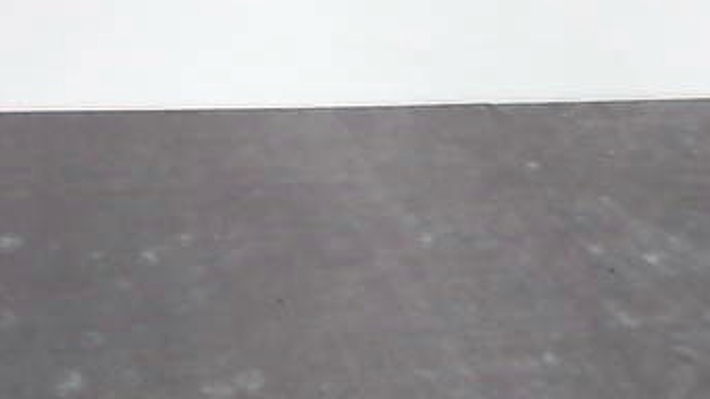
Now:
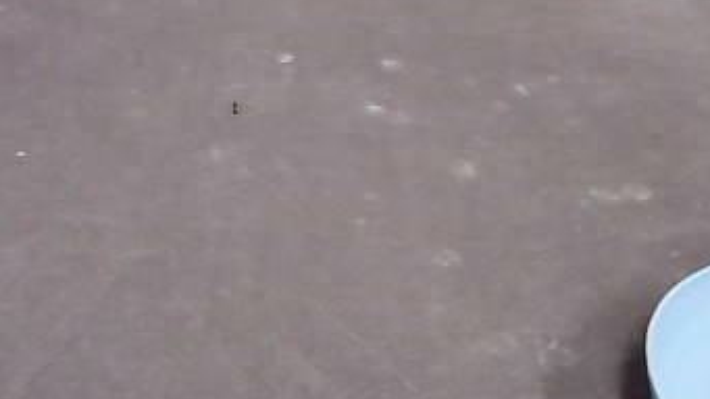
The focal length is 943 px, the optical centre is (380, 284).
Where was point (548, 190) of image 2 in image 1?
[158, 393]
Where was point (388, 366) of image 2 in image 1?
out of view
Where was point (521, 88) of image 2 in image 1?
[150, 255]
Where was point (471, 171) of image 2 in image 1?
[77, 382]
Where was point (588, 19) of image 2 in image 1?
[232, 151]
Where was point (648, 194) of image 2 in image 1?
[261, 381]
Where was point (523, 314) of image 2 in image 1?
out of view
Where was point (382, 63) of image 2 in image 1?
out of view
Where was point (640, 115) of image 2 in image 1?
[267, 275]
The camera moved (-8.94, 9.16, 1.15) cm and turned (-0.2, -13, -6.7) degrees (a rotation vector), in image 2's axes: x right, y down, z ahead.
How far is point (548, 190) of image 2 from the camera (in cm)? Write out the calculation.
Match in image 1: (158, 393)
Lens distortion: small
Corrected for the turn = (158, 393) rotated by (0.2, 13, 6.7) degrees = (365, 373)
Shift in x = 365 - 548 = -183 px
Pixels from centre = 365 - 380 = -15 px
Depth = (focal length * move right - pixels from centre * move ahead) / shift = (943 * (-8.94) - (-15) * 1.15) / (-183) = (-8430.42 - (-17.25)) / (-183) = -8413.17 / (-183) = 46.0 cm
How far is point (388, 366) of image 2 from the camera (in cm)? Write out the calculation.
Match in image 1: out of view, so can't triangulate
Depth by eye: about 33.1 cm
